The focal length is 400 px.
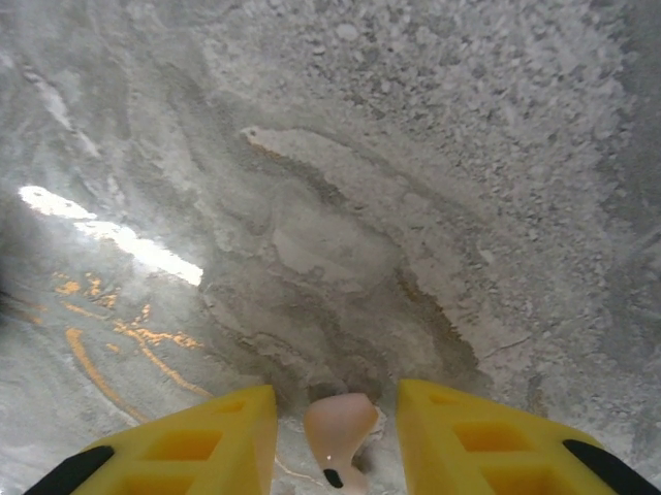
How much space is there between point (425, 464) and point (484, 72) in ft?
0.22

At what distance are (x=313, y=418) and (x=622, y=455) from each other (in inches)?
3.01

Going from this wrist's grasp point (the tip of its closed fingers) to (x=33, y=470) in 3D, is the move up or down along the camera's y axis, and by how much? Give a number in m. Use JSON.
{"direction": "down", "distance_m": 0.023}

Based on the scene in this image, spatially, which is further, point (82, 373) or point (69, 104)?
point (82, 373)

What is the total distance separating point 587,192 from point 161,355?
94 mm

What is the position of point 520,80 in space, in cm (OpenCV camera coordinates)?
(3.2, -2.8, 6.7)

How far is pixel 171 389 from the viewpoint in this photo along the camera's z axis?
0.308 feet

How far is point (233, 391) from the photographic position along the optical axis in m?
0.09

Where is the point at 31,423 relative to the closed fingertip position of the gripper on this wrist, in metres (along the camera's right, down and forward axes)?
(-0.076, 0.008, 0.006)

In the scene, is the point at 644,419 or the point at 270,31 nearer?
the point at 270,31

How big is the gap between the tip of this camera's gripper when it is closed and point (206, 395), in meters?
0.03

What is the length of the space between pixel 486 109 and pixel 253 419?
0.226 feet

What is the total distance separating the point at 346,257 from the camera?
0.08 meters

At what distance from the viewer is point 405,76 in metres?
0.07

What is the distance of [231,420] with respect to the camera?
0.07 m

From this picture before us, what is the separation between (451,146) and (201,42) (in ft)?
0.15

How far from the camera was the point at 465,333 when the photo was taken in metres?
0.09

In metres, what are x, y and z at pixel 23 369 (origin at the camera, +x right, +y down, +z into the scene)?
(-0.072, 0.029, 0.093)

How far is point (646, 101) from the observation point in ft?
0.22

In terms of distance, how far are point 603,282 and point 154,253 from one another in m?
0.09

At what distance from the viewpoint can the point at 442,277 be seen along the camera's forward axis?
0.08m

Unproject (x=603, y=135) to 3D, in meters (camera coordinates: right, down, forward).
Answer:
(0.048, -0.020, 0.070)

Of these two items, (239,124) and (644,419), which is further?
(644,419)

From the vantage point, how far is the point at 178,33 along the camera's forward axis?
0.218 feet

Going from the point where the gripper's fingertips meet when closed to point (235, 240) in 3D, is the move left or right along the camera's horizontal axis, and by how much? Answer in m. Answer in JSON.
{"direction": "left", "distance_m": 0.020}
